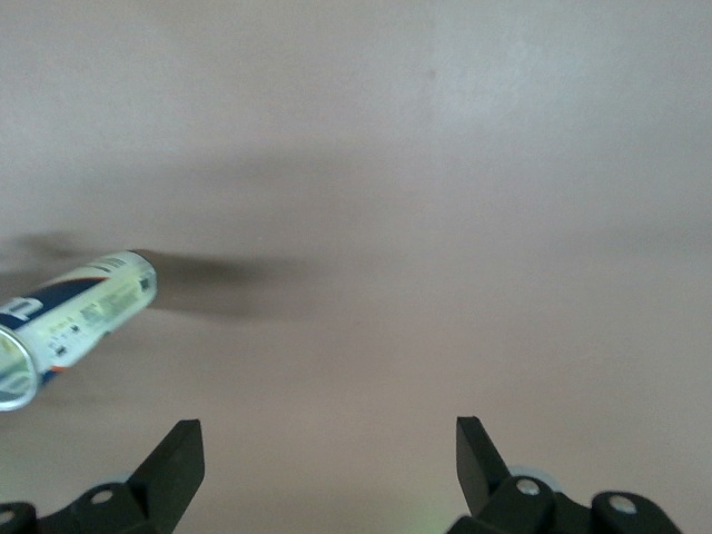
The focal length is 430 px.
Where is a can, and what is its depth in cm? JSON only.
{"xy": [52, 325], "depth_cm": 35.2}
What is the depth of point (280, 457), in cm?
60.6
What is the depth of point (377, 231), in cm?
49.7
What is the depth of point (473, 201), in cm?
48.2
